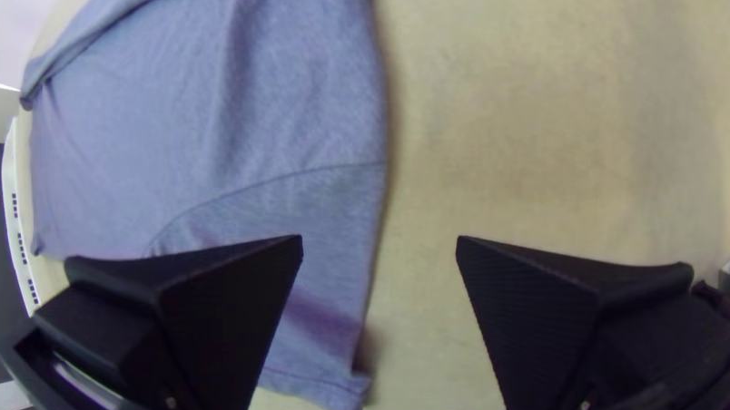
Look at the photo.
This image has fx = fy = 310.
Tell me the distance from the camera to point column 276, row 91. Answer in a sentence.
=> From the look of it, point column 276, row 91 is 165 mm from the camera.
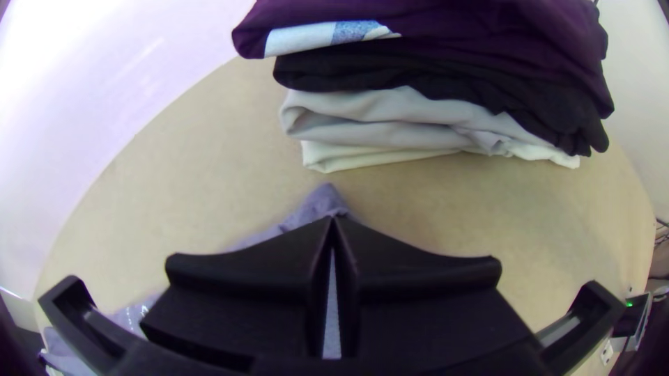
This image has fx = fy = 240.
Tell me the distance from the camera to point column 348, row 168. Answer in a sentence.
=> From the look of it, point column 348, row 168 is 195 mm from the camera.
